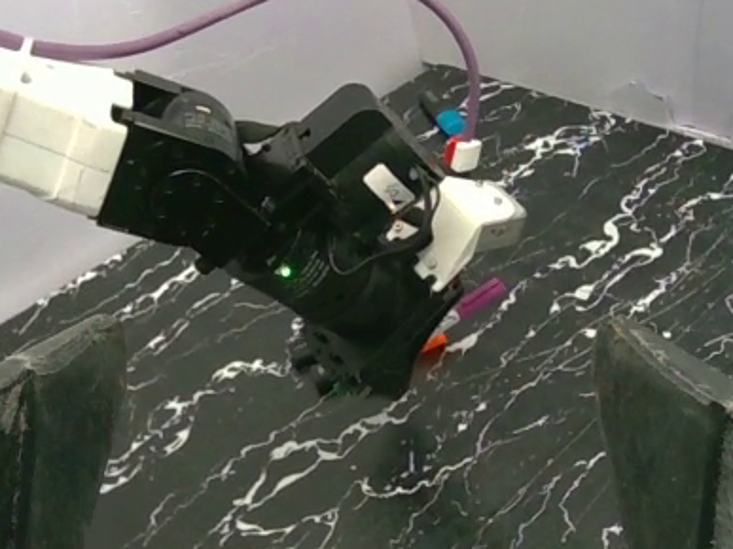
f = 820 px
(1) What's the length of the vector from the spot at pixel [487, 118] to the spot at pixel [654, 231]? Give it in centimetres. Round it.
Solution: 28
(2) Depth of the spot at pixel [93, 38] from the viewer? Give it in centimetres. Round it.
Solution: 79
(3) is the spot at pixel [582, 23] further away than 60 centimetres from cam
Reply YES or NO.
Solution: YES.
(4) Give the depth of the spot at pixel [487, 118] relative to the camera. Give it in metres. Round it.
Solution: 0.92
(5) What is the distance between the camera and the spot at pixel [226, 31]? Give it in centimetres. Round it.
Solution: 88
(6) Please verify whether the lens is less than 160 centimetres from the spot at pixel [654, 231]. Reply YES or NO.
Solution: YES.
